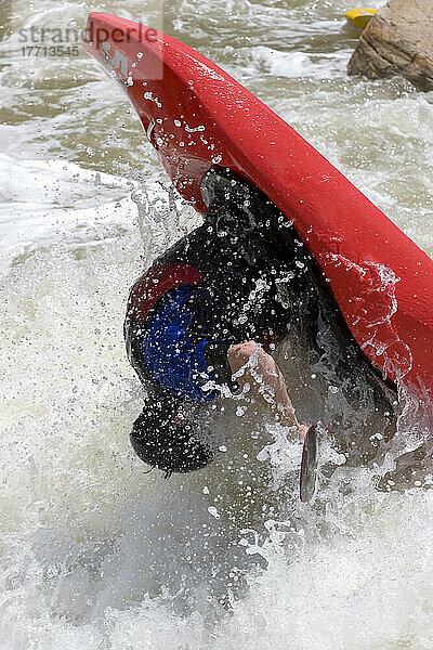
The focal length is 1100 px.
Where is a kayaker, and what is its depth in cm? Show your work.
Location: (213, 322)
Endpoints: (166, 473), (252, 187)
Size in the image = sqrt((252 - 166)**2 + (473 - 187)**2) = 299 px
Actual size ~ 90.0 cm
Distance from the camera = focal length * actual size / size in the image = 1100 * 90.0 / 299 = 331.1 cm
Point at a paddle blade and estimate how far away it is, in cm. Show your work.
Location: (309, 466)
Endpoints: (305, 502), (313, 425)
Size in the image = sqrt((313 - 305)**2 + (502 - 425)**2) = 77 px
Actual size ~ 22.8 cm
Distance from the camera = focal length * actual size / size in the image = 1100 * 22.8 / 77 = 325.7 cm
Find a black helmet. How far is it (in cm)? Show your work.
Location: (169, 438)
Endpoints: (141, 413), (199, 468)
Size in the image = sqrt((199 - 141)**2 + (468 - 413)**2) = 80 px
Actual size ~ 25.7 cm
Distance from the camera = focal length * actual size / size in the image = 1100 * 25.7 / 80 = 353.4 cm
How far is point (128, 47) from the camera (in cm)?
370.3
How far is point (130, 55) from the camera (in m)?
3.696
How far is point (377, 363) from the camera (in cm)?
325.3
